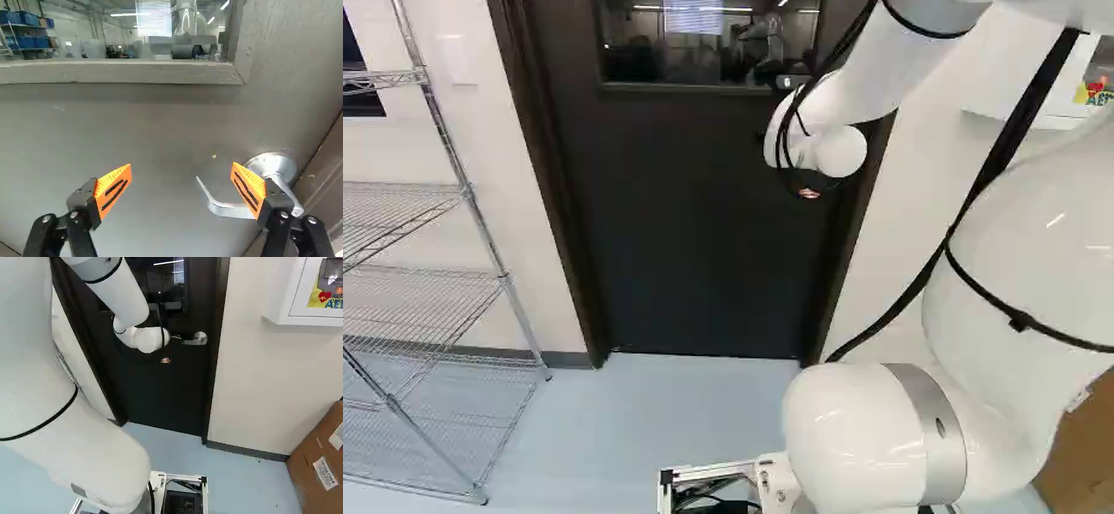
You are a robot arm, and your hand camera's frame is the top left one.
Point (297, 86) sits 153 millimeters from the camera.
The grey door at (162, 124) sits 191 millimeters from the camera.
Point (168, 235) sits 334 millimeters from the camera.
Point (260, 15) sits 128 millimeters from the camera.
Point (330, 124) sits 167 millimeters from the camera.
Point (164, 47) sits 154 millimeters from the camera.
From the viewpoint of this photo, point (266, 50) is 141 millimeters away.
